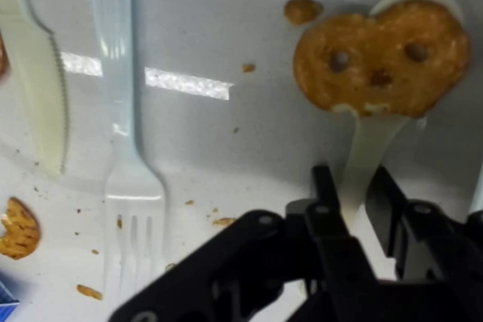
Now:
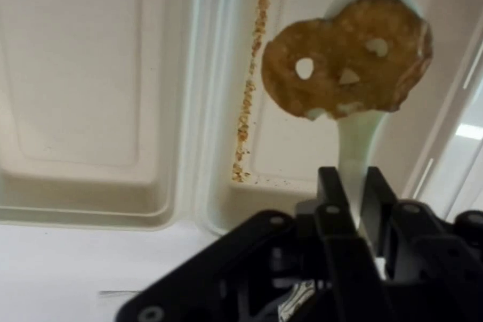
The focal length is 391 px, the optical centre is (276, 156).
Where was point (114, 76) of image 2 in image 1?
out of view
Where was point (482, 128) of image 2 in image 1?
out of view
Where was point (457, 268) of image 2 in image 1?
on the gripper
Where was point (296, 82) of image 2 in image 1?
moved
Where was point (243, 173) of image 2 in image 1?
out of view
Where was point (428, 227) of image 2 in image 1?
on the gripper
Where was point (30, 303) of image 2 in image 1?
out of view
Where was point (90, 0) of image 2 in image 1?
out of view
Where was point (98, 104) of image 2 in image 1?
out of view
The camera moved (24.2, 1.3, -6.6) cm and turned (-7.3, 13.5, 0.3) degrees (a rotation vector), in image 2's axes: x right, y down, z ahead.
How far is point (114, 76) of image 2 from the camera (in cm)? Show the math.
In image 1: out of view, so can't triangulate
Estimated depth ~ 25.1 cm
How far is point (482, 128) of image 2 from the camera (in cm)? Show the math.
In image 1: out of view, so can't triangulate
Estimated depth ~ 32.8 cm
